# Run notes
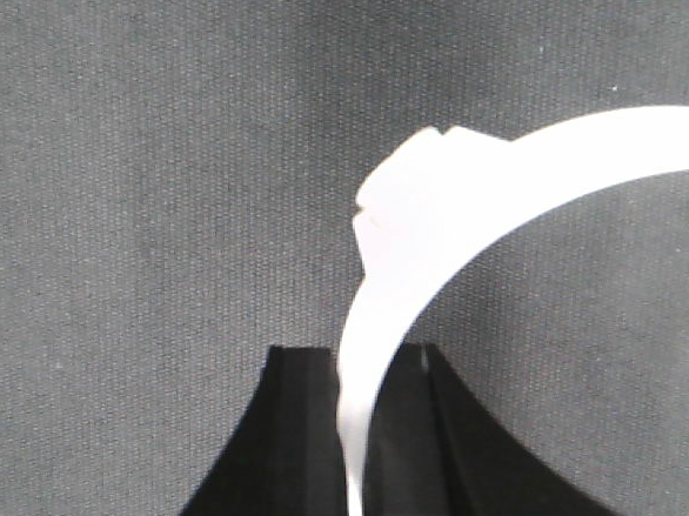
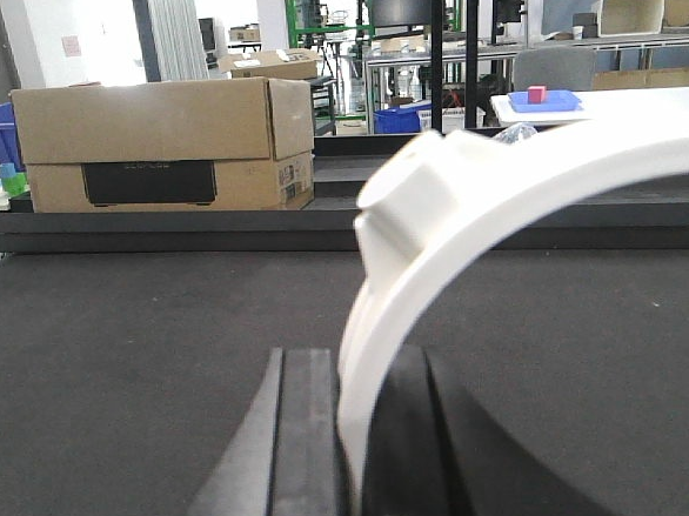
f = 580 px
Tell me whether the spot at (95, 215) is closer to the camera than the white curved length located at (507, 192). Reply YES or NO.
NO

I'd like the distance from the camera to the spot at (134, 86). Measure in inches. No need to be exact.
37 inches

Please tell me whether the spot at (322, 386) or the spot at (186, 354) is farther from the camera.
the spot at (186, 354)

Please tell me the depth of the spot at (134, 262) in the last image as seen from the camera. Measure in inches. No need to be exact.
40 inches

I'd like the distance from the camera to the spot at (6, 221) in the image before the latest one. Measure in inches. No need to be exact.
9 inches

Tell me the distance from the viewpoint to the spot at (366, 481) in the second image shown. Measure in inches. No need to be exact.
3 inches

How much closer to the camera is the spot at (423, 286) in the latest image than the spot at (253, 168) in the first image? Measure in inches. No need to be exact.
5 inches

